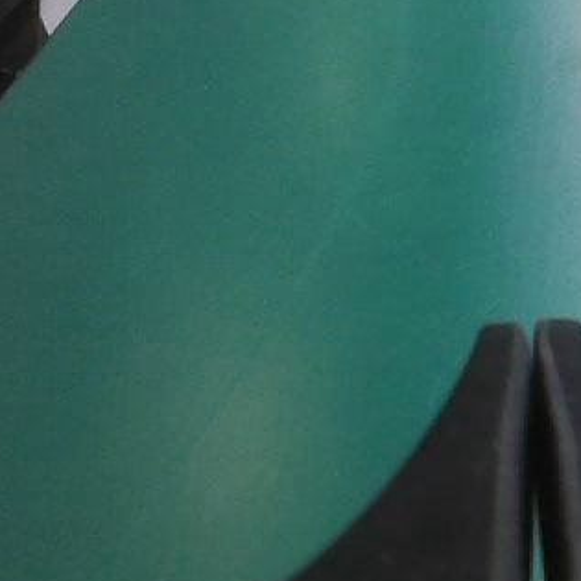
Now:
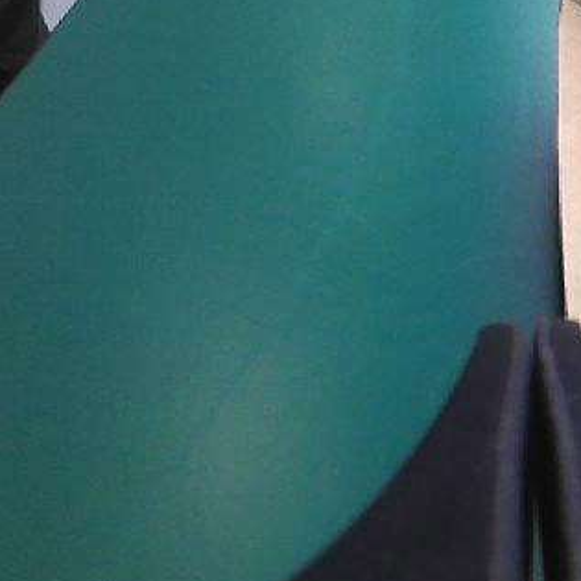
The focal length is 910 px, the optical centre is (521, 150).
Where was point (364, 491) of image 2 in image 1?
[365, 494]
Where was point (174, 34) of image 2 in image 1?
[173, 35]
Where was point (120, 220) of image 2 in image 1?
[120, 221]
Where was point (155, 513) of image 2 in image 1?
[155, 517]
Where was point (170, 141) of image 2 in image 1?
[170, 142]
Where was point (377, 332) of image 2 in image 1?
[378, 334]
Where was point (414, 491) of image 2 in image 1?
on the gripper
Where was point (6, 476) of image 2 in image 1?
[4, 480]
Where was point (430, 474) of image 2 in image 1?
on the gripper
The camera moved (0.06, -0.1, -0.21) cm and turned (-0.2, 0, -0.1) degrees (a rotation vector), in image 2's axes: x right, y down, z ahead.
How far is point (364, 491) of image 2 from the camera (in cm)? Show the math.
Match in image 1: (365, 494)
Lens distortion: small
Corrected for the turn = (365, 494) rotated by (0.2, 0, 0.1) degrees = (365, 490)
Shift in x = 365 − 364 = 1 px, too small to triangulate
Depth ≈ 29.8 cm
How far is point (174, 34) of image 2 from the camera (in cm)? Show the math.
Match in image 1: (173, 35)
Lens distortion: small
Corrected for the turn = (173, 35) rotated by (0.2, 0, 0.1) degrees = (173, 31)
Shift in y = 31 − 34 = -3 px, too small to triangulate
Depth ≈ 50.7 cm
